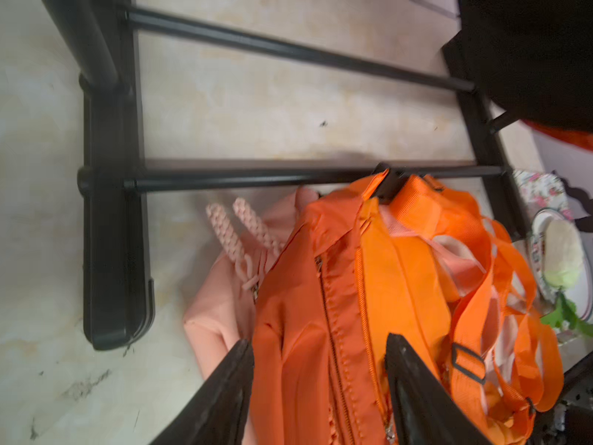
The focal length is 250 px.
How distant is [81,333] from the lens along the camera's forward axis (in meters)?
0.21

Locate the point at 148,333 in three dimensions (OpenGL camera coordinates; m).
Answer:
(-0.121, -0.086, -0.220)

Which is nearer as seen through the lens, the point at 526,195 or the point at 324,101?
the point at 324,101

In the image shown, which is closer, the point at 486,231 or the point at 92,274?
the point at 92,274

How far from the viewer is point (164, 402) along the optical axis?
0.21m

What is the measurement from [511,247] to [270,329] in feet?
1.27

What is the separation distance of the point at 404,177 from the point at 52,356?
0.33 m

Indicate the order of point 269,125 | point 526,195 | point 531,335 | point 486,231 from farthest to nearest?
point 526,195 > point 531,335 > point 486,231 > point 269,125

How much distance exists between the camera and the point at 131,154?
0.21 metres

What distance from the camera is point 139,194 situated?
21.7 centimetres

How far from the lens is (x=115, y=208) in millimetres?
198

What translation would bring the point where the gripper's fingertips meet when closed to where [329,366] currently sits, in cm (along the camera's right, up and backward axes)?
(1.8, -5.6, -9.6)

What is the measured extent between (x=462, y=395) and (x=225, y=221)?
0.31 metres

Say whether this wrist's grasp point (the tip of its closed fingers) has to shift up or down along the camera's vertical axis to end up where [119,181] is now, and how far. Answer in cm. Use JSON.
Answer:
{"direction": "up", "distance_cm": 7.7}

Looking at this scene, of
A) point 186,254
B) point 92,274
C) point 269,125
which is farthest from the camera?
point 269,125

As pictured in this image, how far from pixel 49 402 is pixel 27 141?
187 mm

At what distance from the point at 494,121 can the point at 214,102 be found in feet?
1.53

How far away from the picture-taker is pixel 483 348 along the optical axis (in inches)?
12.04

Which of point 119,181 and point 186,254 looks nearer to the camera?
point 119,181

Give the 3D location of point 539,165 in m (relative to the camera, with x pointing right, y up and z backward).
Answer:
(0.568, 0.123, -0.529)

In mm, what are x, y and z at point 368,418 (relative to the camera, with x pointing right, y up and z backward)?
(57, -142, -193)

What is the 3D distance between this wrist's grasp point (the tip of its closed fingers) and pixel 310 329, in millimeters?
77

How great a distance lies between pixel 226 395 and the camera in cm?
7.4

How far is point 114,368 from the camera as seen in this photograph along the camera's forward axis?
0.21 meters

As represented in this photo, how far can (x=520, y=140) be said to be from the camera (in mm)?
519

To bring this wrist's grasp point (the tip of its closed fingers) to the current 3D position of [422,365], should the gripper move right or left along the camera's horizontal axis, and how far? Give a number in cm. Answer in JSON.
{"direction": "right", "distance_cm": 3.1}

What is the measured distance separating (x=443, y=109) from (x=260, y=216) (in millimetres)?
399
